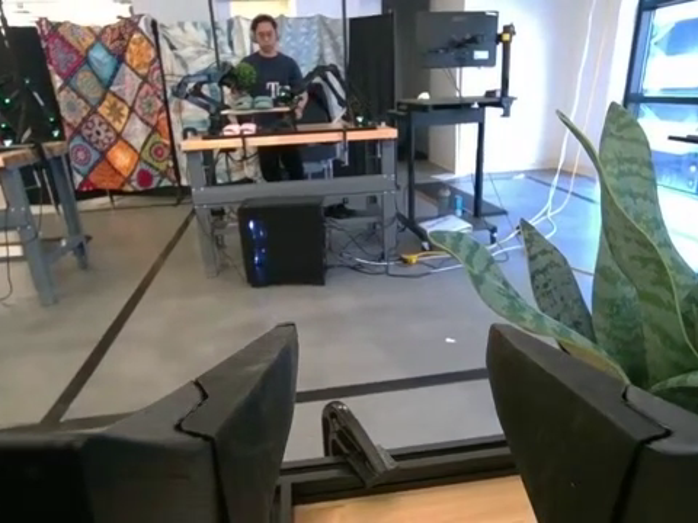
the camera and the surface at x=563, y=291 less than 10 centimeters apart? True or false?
False
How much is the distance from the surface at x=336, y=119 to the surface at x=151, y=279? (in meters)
1.631 meters
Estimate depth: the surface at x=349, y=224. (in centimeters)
335.2 centimeters
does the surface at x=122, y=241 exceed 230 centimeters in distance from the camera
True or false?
True
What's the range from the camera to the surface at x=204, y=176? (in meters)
2.902 meters
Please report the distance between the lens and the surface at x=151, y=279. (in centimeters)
319.0 centimeters
